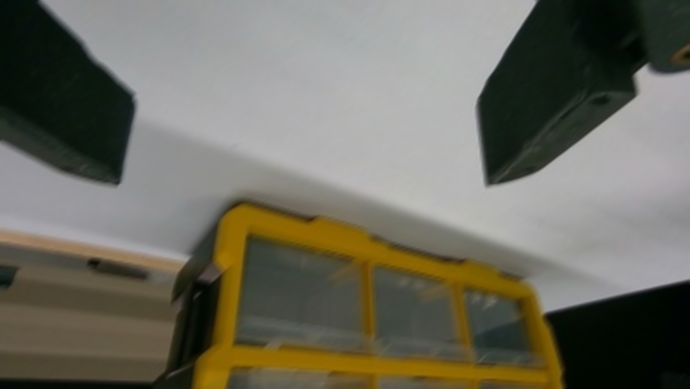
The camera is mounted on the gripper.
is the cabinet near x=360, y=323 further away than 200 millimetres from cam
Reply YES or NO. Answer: YES
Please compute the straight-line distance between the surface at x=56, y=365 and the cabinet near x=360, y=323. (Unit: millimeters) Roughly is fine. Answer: Roughly 1138 millimetres
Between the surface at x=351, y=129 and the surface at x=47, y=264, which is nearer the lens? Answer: The surface at x=351, y=129
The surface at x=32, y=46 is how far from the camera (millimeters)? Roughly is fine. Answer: Roughly 69 millimetres
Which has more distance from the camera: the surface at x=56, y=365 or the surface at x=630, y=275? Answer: The surface at x=56, y=365
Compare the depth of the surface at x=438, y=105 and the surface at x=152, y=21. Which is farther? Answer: The surface at x=438, y=105
